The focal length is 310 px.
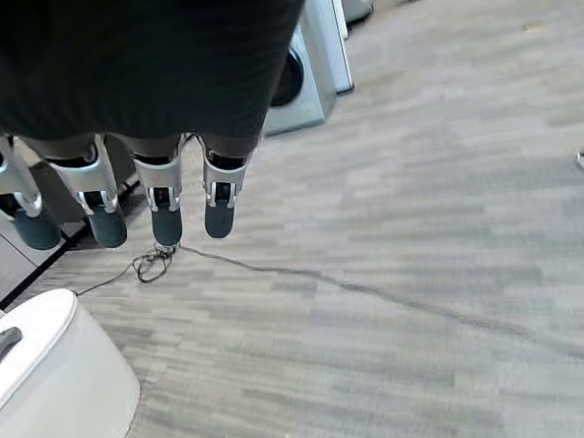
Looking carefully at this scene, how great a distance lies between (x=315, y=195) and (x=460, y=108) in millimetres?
663

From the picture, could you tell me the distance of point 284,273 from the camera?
1126mm

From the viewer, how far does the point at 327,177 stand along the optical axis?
1447mm

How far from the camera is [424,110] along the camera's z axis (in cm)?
145.6

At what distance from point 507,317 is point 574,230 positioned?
0.284m

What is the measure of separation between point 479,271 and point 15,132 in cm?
93.1

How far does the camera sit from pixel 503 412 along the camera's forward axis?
589 mm

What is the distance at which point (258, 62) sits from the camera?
0.193 feet

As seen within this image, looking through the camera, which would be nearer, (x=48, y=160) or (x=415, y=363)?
(x=48, y=160)

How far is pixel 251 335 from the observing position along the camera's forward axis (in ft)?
3.223

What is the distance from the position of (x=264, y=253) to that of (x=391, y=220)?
50.2cm

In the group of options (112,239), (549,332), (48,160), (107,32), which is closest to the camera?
(107,32)

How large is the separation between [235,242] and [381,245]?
67.8 centimetres

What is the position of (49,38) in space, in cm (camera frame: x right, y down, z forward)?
(-3.3, -2.5, 4.2)

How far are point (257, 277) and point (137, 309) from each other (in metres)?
0.436

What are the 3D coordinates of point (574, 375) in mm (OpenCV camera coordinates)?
(516, 288, 585)

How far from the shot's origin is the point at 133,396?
0.711 metres

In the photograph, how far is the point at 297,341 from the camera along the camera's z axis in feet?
2.915

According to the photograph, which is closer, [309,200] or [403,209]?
[403,209]

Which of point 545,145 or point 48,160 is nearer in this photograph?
point 48,160

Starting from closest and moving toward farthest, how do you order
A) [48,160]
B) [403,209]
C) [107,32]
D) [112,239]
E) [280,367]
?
[107,32] < [48,160] < [112,239] < [280,367] < [403,209]

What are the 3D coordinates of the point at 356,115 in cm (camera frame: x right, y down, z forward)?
(34.4, -55.1, 174.0)

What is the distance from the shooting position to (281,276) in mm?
1121
